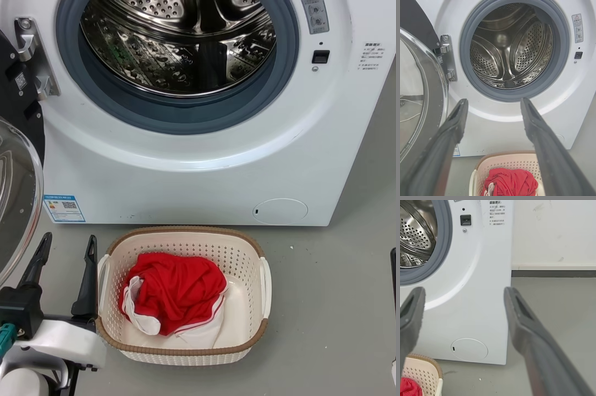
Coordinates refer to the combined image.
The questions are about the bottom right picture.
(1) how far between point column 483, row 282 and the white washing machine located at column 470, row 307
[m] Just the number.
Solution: 0.089
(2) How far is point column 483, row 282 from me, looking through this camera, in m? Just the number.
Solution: 0.478
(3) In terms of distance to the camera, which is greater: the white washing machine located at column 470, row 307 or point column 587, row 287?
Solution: point column 587, row 287
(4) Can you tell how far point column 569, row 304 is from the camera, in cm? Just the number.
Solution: 97.3
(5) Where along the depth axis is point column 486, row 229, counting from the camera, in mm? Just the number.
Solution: 402
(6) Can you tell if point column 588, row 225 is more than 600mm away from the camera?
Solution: Yes.
